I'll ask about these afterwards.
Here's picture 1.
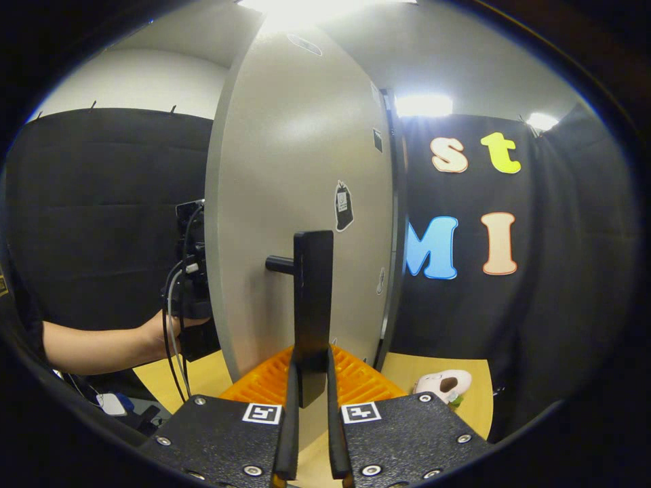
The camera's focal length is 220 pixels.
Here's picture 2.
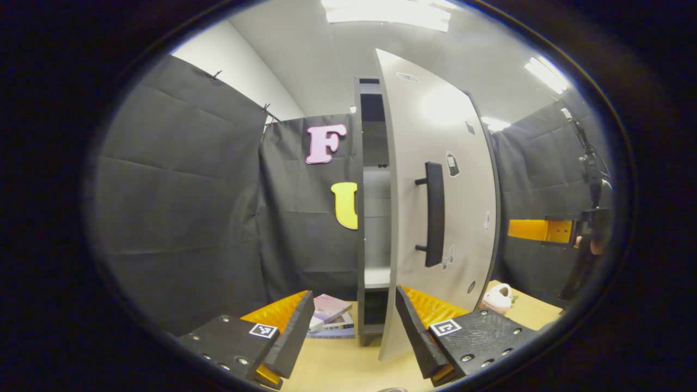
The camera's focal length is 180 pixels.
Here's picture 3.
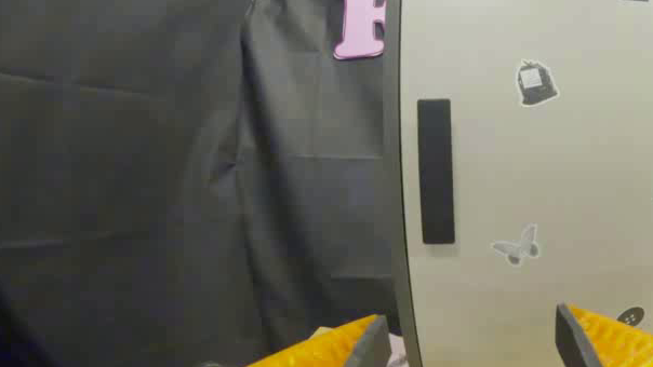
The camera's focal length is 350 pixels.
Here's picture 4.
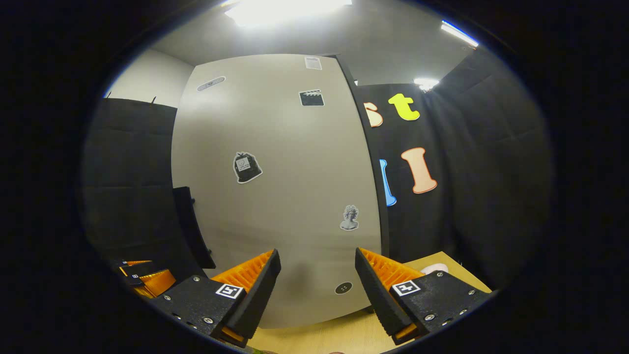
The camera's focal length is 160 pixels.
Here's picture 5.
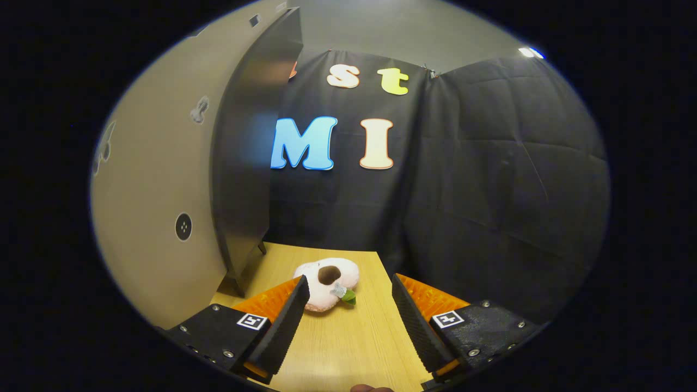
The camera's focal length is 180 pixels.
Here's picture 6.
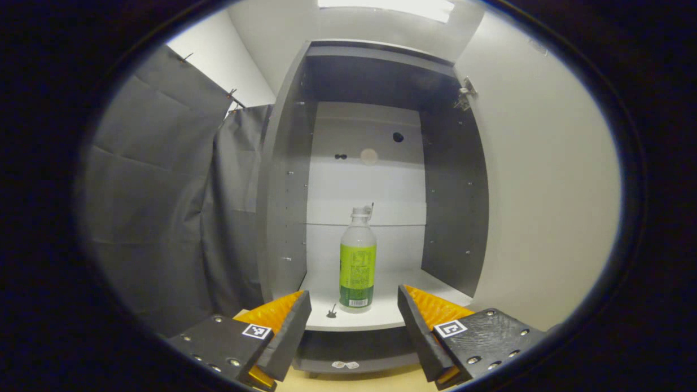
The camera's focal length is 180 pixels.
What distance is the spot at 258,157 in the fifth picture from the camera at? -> ~40.6 centimeters
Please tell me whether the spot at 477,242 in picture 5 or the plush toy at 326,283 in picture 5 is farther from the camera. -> The spot at 477,242 in picture 5
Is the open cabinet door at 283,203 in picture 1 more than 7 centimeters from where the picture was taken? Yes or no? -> Yes
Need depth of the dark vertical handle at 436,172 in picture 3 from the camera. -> ~30.4 centimeters
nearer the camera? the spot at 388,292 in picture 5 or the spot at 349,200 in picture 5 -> The spot at 388,292 in picture 5
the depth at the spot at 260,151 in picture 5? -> ~41.0 centimeters
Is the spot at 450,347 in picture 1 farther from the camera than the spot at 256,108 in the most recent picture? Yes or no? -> No
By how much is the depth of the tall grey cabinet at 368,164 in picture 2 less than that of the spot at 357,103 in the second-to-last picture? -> 11.3 centimeters
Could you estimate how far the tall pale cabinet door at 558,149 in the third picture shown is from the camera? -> ~27.0 centimeters
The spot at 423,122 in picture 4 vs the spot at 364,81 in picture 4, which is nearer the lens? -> The spot at 423,122 in picture 4
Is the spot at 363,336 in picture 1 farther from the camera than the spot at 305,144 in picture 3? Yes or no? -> No
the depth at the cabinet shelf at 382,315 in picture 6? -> ~25.9 centimeters
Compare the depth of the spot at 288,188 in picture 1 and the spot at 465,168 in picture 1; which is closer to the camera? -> The spot at 288,188 in picture 1
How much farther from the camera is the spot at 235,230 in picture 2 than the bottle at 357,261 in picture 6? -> 54.1 centimeters
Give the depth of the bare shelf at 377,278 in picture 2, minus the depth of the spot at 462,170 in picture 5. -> -21.8 centimeters
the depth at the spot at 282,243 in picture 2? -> ~96.7 centimeters
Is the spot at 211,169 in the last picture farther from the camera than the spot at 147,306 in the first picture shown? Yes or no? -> Yes
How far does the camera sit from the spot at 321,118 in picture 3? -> ~105.3 centimeters
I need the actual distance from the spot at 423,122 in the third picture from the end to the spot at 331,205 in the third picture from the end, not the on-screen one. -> ~110.0 centimeters
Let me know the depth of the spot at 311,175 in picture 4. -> ~23.3 centimeters
